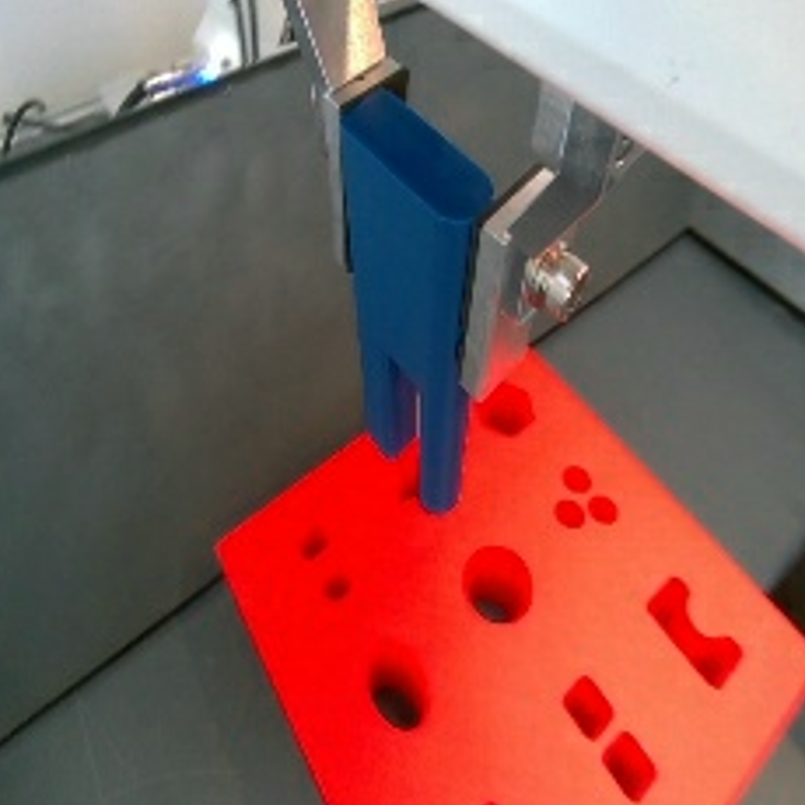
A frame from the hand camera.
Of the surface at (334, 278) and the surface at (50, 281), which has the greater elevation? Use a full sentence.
Of the surface at (334, 278) and the surface at (50, 281), the surface at (50, 281) is higher.
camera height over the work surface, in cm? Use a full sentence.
The camera is 31.9 centimetres above the work surface.
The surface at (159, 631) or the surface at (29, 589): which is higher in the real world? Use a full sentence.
Of the surface at (159, 631) and the surface at (29, 589), the surface at (29, 589) is higher.
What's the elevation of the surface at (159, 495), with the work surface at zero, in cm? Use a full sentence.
The surface at (159, 495) is 4.7 centimetres above the work surface.
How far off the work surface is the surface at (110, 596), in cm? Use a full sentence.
The surface at (110, 596) is 2.6 centimetres above the work surface.
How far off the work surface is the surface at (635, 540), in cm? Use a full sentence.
Relative to the work surface, the height of the surface at (635, 540) is 4.9 centimetres.
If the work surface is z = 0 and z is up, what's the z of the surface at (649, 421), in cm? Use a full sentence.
The surface at (649, 421) is 0.0 centimetres above the work surface.
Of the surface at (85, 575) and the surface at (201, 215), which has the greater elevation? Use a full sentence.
Of the surface at (85, 575) and the surface at (201, 215), the surface at (201, 215) is higher.
